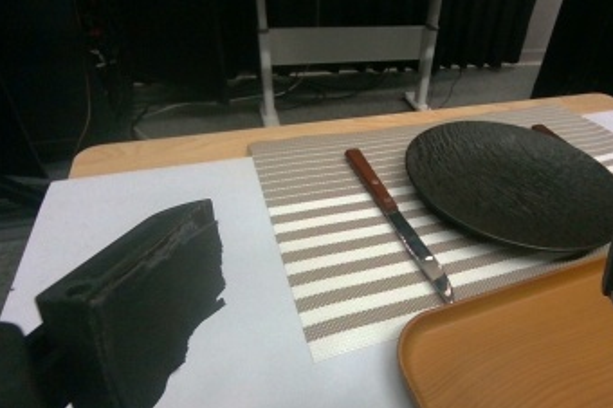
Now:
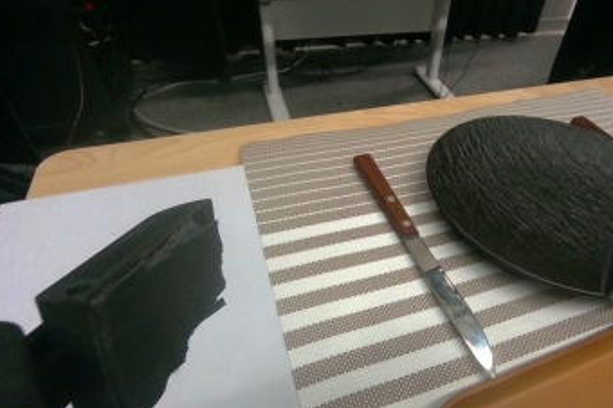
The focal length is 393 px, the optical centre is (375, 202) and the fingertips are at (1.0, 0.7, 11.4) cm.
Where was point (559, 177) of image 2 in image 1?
[517, 169]
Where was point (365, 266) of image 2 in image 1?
[353, 231]
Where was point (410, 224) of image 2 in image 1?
[391, 201]
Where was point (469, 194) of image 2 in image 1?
[440, 179]
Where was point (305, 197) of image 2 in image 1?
[304, 181]
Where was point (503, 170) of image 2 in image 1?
[470, 163]
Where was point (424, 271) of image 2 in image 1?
[401, 235]
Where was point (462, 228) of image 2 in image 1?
[435, 203]
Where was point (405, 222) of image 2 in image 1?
[387, 199]
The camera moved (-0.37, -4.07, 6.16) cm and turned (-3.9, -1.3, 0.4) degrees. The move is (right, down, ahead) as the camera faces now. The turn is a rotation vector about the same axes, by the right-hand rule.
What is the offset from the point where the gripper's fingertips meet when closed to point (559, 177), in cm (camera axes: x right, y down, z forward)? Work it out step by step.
Same point in image 1: (517, 169)
Lens distortion: small
With the camera's turn undone = (517, 169) rotated by (3.9, 1.3, -0.4) degrees = (528, 140)
Disparity in y = 140 - 177 = -37 px
Pixels from centre = 140 - 202 = -62 px
Depth = (focal length * move down - pixels from centre * move ahead) / disparity = (393 * (-4.07) - (-62) * 6.16) / (-37) = (-1599.51 - (-381.92)) / (-37) = -1217.59 / (-37) = 32.9 cm
Right of the camera = (x - centre x) * depth / focal length = (559 - 375) * 32.9 / 393 = 15.4 cm
Down from the camera = (y - centre y) * depth / focal length = (177 - 202) * 32.9 / 393 = -2.1 cm
Offset = (right, down, depth) - fingertips = (15.4, -2.1, 32.9) - (1.0, 0.7, 11.4) = (14.4, -2.8, 21.5) cm
If I closed now, would that point be between the fingertips? no
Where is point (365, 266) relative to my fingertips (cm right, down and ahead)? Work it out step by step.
Same point in image 1: (353, 231)
Lens distortion: small
With the camera's turn undone = (353, 231) rotated by (3.9, 1.3, -0.4) degrees = (362, 204)
Disparity in y = 204 - 266 = -62 px
Pixels from centre = 204 - 202 = 2 px
Depth = (focal length * move down - pixels from centre * move ahead) / disparity = (393 * (-4.07) - 2 * 6.16) / (-62) = (-1599.51 - 12.32) / (-62) = -1611.83 / (-62) = 26.0 cm
Right of the camera = (x - centre x) * depth / focal length = (365 - 375) * 26.0 / 393 = -0.7 cm
Down from the camera = (y - centre y) * depth / focal length = (266 - 202) * 26.0 / 393 = 4.2 cm
Offset = (right, down, depth) - fingertips = (-0.7, 4.2, 26.0) - (1.0, 0.7, 11.4) = (-1.7, 3.5, 14.6) cm
If I closed now, would that point be between the fingertips? no
